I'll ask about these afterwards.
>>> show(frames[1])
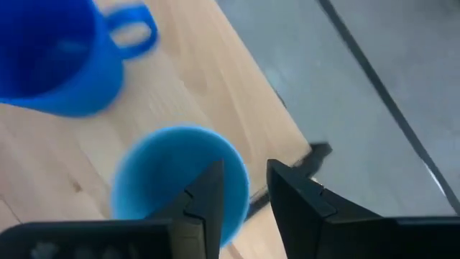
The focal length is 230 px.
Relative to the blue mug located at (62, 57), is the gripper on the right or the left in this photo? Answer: Right.
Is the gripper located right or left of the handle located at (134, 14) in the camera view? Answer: Right.
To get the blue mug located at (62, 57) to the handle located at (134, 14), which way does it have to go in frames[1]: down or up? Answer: Up.
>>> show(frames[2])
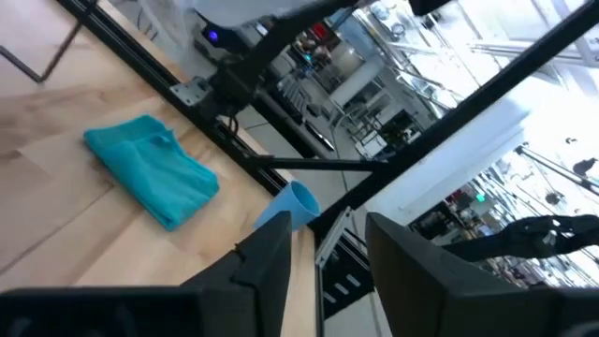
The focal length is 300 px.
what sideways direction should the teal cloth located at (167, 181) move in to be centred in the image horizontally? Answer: Right.
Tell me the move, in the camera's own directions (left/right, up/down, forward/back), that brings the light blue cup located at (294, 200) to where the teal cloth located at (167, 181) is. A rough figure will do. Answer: 18 cm to the left, 4 cm up, 8 cm back.
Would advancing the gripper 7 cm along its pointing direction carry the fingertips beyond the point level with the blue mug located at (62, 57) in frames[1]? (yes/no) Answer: No.
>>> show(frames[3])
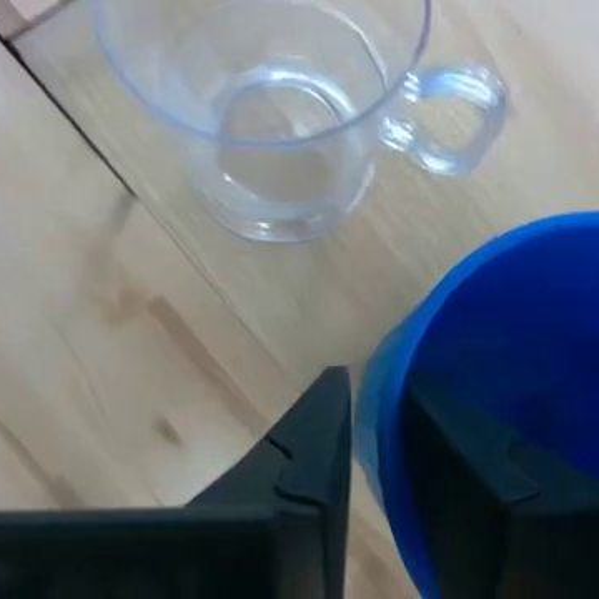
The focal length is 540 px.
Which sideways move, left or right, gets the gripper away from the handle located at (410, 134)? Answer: Left.
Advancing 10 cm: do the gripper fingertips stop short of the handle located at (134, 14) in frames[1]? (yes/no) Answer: No.
